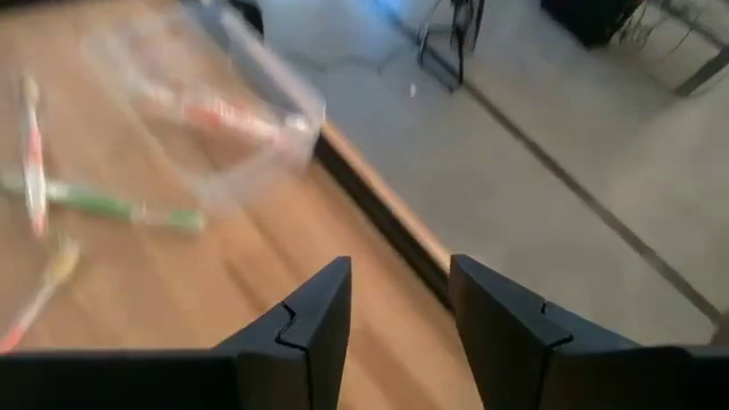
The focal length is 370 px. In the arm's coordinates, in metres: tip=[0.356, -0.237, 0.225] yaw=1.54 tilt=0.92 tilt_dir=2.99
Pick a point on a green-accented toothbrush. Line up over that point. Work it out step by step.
Green-accented toothbrush: at (82, 198)
Going straight down, the gripper lands at: (338, 371)
Error right in the image: about -0.235 m
Error up in the image: about 0.131 m
Image right, in the arm's axes = (cos(yaw), sin(yaw)) = (cos(1.54), sin(1.54)) = (0.031, 1.000)
Image up, in the arm's axes = (-sin(yaw), cos(yaw)) = (-1.000, 0.031)
Move = error right * image right + error up * image up = -0.235 * (0.031, 1.000) + 0.131 * (-1.000, 0.031) = (-0.138, -0.231) m
Target = tip + move = (0.356, -0.237) + (-0.138, -0.231) = (0.218, -0.468) m
Length of the move = sqrt((-0.138)^2 + (-0.231)^2) = 0.269 m
Already lined up (within 0.02 m)? 0.269 >= 0.02, so no
